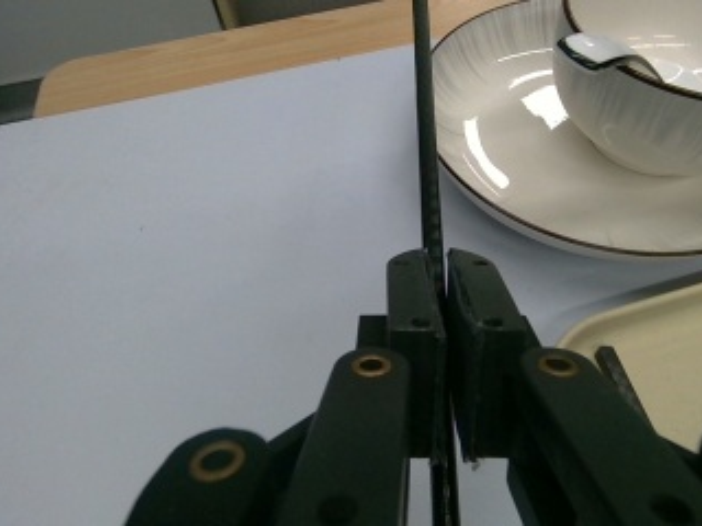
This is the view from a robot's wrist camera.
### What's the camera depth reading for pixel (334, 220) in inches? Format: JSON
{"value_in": 9.0}

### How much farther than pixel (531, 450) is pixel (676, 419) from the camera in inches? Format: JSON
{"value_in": 3.7}

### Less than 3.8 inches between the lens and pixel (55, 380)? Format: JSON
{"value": false}

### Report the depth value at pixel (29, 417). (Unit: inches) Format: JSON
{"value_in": 7.5}

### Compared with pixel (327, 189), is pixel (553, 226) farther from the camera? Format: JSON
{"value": false}

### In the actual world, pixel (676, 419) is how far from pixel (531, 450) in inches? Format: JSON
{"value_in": 5.2}

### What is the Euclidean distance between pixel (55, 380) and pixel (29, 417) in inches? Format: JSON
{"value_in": 0.6}

